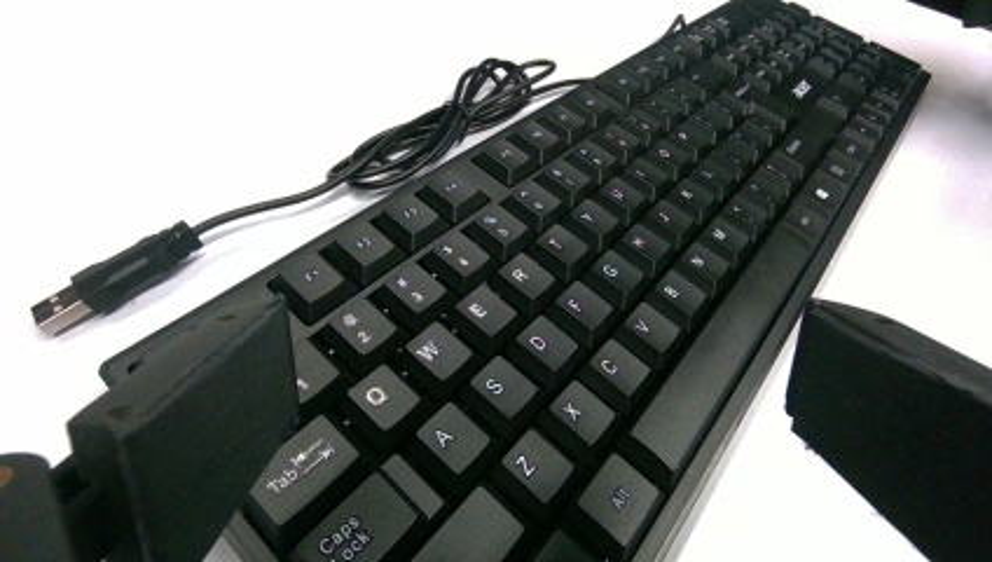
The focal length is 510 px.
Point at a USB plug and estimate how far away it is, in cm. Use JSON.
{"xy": [104, 286], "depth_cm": 14.3}
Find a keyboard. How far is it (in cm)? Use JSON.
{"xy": [546, 310], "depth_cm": 15.1}
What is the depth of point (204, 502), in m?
0.065
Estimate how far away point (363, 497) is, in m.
0.109
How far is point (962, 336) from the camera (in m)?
0.192
